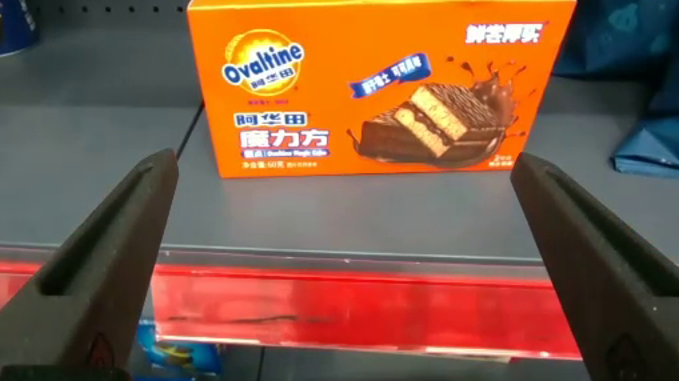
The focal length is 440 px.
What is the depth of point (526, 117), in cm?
26.7
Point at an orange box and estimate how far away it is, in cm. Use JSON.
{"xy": [374, 76], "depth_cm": 24.7}
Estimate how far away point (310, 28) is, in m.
0.23
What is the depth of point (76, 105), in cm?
35.9
